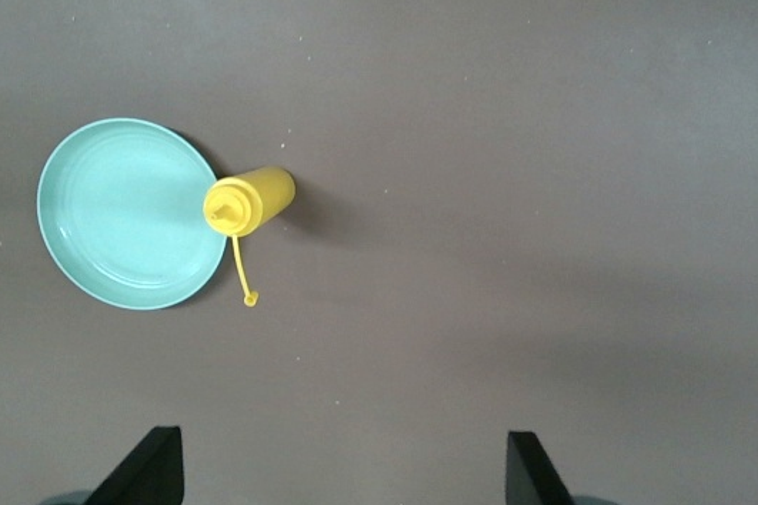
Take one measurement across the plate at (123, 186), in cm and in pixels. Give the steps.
Physical span ≈ 19.8 cm
Opposite edges: (113, 118), (144, 308)
Span in the image = √((144 - 113)² + (308 - 118)²) = 193 px
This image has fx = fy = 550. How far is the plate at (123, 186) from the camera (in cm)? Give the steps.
Depth = focal length · physical span / span in the image = 550 · 19.8 / 193 = 56.4 cm
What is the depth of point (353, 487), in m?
0.65
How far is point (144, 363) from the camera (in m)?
0.63
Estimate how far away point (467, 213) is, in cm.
56.8
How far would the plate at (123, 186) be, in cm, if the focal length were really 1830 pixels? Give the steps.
Depth = focal length · physical span / span in the image = 1830 · 19.8 / 193 = 187.7 cm
